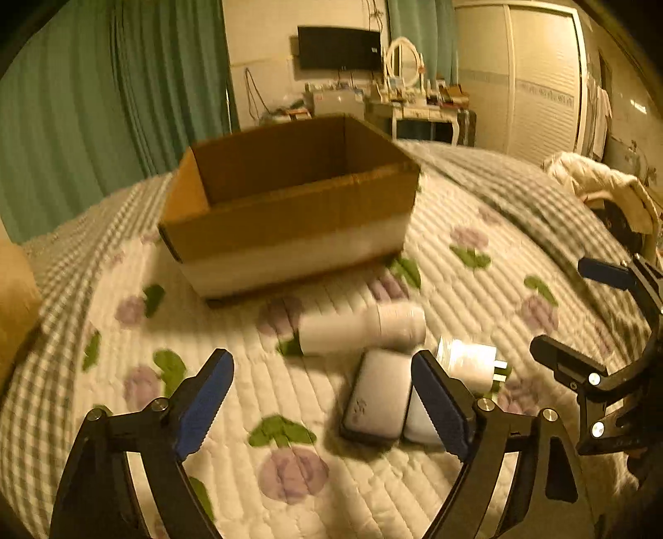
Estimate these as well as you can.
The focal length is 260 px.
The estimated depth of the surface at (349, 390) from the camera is 18.6 centimeters.
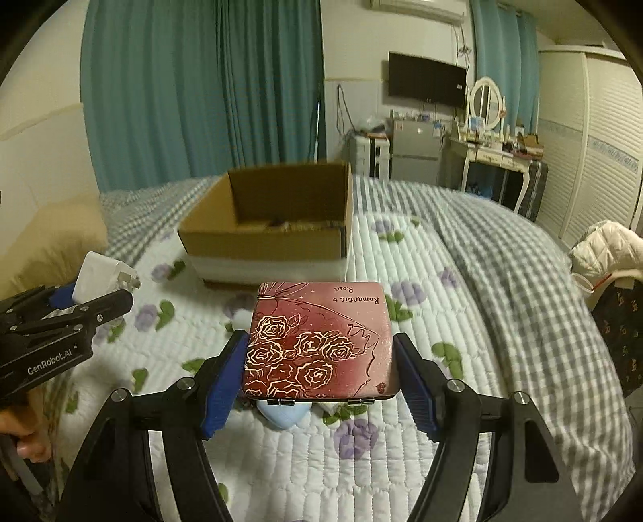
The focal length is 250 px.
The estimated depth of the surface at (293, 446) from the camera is 19.0 centimeters.
